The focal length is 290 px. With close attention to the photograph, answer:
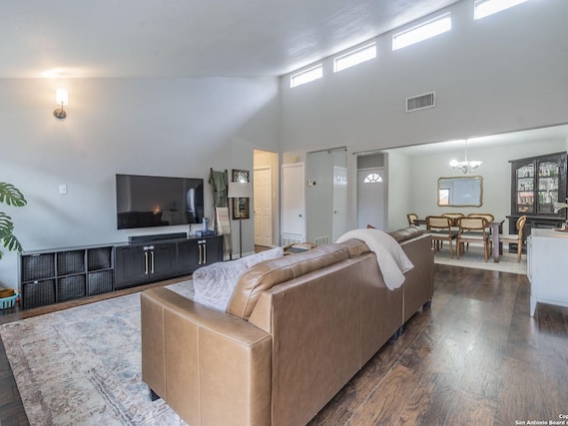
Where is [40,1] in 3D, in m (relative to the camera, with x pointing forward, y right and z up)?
(2.02, -1.70, 1.48)

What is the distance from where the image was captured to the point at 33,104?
3.49 m

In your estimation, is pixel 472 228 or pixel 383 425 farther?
pixel 472 228

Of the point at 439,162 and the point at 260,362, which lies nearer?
the point at 260,362

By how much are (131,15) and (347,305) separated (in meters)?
2.98

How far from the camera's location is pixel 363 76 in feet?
17.8

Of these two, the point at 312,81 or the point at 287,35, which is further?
the point at 312,81

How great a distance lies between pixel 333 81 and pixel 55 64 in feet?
14.9

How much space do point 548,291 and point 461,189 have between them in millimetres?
5485

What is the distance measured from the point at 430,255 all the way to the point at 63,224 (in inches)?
174

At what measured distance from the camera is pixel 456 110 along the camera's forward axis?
14.7 feet

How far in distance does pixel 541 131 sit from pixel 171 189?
664cm

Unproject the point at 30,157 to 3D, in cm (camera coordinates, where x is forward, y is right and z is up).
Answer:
(349, -306, 67)

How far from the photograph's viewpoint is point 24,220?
3448 millimetres

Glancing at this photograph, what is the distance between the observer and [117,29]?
272 cm

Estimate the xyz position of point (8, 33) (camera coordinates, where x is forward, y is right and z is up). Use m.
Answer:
(2.31, -2.20, 1.43)

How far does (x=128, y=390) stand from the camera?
5.74ft

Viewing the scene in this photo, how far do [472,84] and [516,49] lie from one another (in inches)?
23.6

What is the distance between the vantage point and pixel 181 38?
331 cm

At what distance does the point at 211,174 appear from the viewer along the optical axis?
17.4 ft

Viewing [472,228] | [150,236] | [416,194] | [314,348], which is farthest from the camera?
[416,194]

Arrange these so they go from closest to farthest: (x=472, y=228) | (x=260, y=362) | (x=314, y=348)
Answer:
(x=260, y=362) → (x=314, y=348) → (x=472, y=228)

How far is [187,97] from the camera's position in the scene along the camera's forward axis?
500 cm
